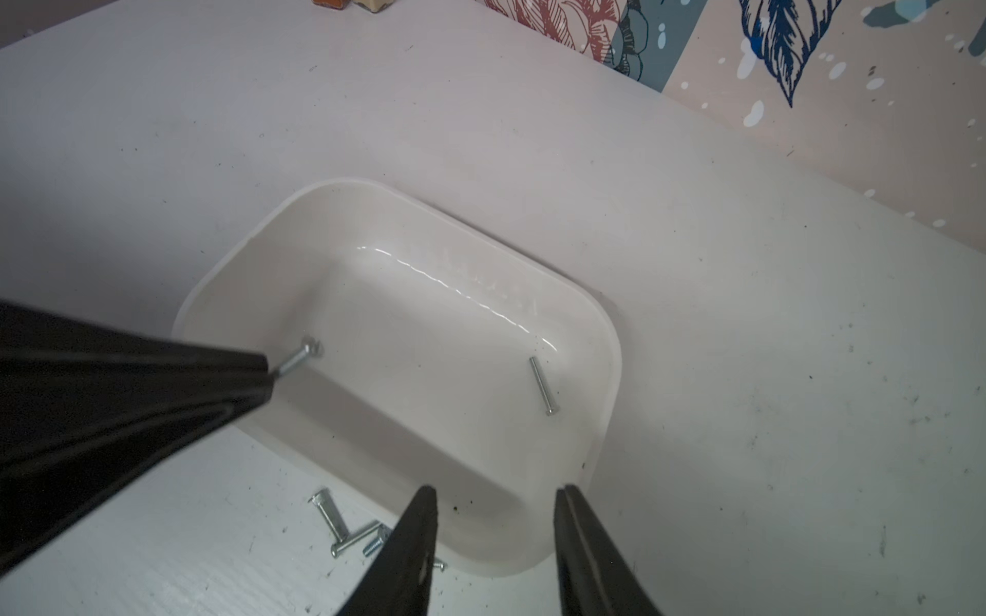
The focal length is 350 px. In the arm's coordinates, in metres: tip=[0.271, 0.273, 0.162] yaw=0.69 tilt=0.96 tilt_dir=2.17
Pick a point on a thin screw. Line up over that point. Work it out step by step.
Thin screw: pixel (309, 349)
Spot straight below the gripper: (462, 503)
Gap right in the picture ≈ -0.120 m
Gap up in the picture ≈ 0.094 m
Picture right, in the arm's axes = (cos(yaw), sin(yaw)) = (cos(0.69), sin(0.69)) = (0.771, 0.637)
Picture up, in the arm's axes = (-sin(yaw), cos(yaw)) = (-0.637, 0.771)
Move = gap right · picture right + gap up · picture up = -0.120 · (0.771, 0.637) + 0.094 · (-0.637, 0.771) = (-0.152, -0.004) m
Goal = tip + move = (0.271, 0.273) + (-0.152, -0.004) = (0.119, 0.269) m
Length of the move = √((-0.152)² + (-0.004)²) = 0.152 m
Lined up before the move (within 0.02 m)? 0.152 ≥ 0.02, so no
